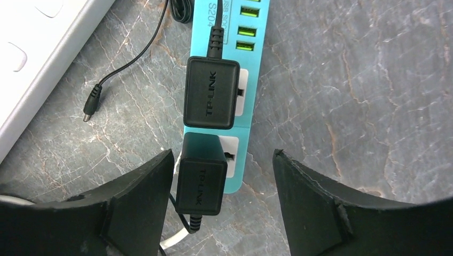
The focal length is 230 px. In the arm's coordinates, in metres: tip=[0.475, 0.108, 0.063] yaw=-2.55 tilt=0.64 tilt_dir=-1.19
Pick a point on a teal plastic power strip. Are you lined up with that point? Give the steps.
Teal plastic power strip: pixel (244, 21)
Spot straight below the gripper: (222, 154)
Error right in the picture ≈ 0.018 m
Error up in the picture ≈ 0.084 m
Picture right, in the arm's axes = (cos(yaw), sin(yaw)) = (cos(-2.55), sin(-2.55)) = (-0.830, -0.558)
Picture up, in the arm's axes = (-sin(yaw), cos(yaw)) = (0.558, -0.830)
Move = error right · picture right + error up · picture up = 0.018 · (-0.830, -0.558) + 0.084 · (0.558, -0.830) = (0.032, -0.080) m
New position = tip + move = (0.475, 0.108) + (0.032, -0.080) = (0.507, 0.028) m
Distance to move = √(0.032² + (-0.080)²) = 0.086 m
Lined up (within 0.02 m)? 0.086 ≥ 0.02, so no
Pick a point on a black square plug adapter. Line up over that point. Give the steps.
Black square plug adapter: pixel (212, 73)
Spot straight below the gripper: (222, 154)
Error right in the picture ≈ -0.008 m
Error up in the picture ≈ 0.052 m
Picture right, in the arm's axes = (cos(yaw), sin(yaw)) = (cos(-2.55), sin(-2.55)) = (-0.830, -0.558)
Picture up, in the arm's axes = (-sin(yaw), cos(yaw)) = (0.558, -0.830)
Move = error right · picture right + error up · picture up = -0.008 · (-0.830, -0.558) + 0.052 · (0.558, -0.830) = (0.036, -0.039) m
New position = tip + move = (0.475, 0.108) + (0.036, -0.039) = (0.511, 0.069) m
Distance to move = √(0.036² + (-0.039)²) = 0.053 m
Already lined up (within 0.02 m)? 0.053 ≥ 0.02, so no
